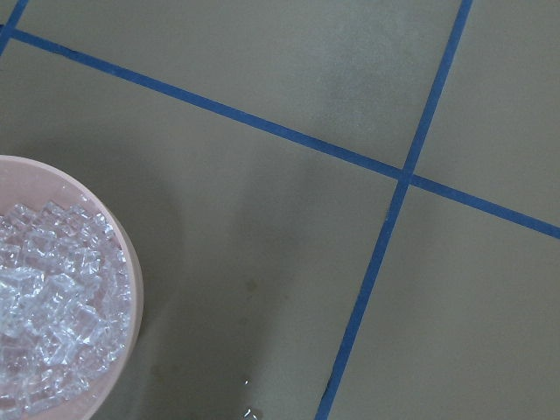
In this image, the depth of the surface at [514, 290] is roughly 35.3 cm.
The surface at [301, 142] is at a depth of 37.1 cm.
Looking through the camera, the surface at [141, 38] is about 38.4 cm away.
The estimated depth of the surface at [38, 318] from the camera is 30.7 cm.
